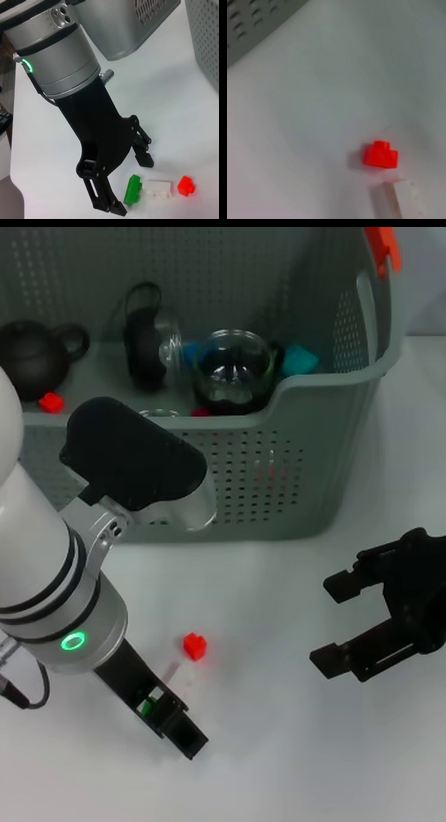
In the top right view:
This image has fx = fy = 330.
the red block located at (381, 155) grip opening: 2.0 cm
sensor-to-red block located at (381, 155) distance: 18.0 cm
